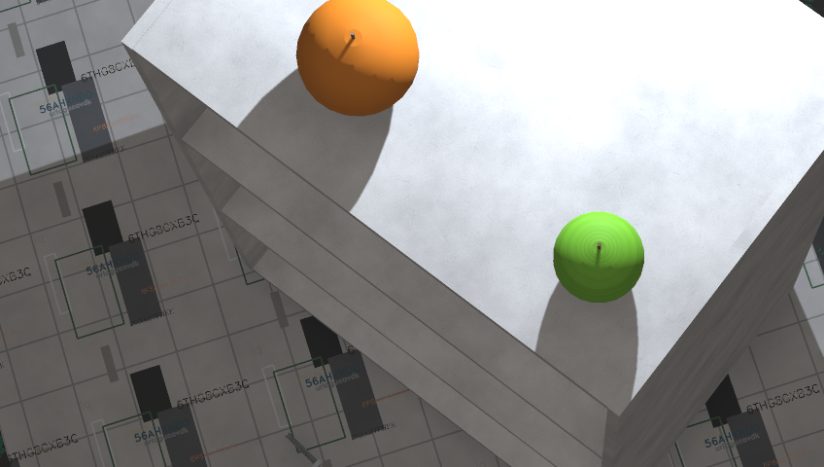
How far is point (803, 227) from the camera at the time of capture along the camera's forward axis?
2.058 meters

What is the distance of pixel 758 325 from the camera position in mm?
2381

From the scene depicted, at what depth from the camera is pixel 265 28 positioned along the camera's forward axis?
1.794 metres

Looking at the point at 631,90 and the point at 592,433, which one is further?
the point at 592,433

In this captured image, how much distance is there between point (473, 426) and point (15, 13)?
24.66 inches

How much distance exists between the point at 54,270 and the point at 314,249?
1.236 feet

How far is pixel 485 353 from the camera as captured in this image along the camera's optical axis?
197.6cm

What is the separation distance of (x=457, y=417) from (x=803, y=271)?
36.3 centimetres

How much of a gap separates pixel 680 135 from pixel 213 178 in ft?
1.796

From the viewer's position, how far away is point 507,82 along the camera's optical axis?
177.5cm

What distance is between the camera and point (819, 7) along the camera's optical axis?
10.928ft

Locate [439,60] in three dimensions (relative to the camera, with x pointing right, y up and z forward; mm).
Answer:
(19, 120, 1781)

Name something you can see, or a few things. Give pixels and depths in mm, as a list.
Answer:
- bolt (304, 450): 2453 mm

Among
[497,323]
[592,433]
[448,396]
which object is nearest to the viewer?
[497,323]

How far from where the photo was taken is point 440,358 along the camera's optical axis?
222.0 cm

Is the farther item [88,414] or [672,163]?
[88,414]

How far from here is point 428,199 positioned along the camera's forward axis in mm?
1759

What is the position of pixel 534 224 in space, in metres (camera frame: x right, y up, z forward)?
(0.084, 0.006, 1.751)
